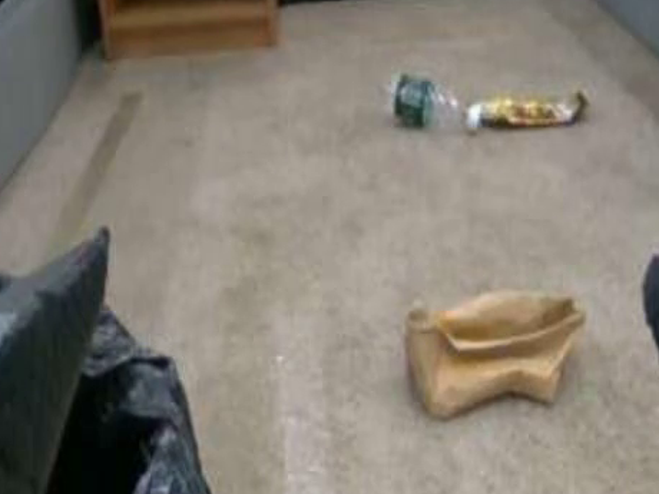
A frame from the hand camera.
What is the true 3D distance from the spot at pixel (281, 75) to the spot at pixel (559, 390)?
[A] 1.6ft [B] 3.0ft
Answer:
B
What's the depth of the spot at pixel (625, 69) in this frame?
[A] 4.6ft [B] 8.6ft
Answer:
A
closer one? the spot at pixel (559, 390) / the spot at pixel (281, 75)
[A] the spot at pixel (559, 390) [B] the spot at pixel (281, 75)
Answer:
A
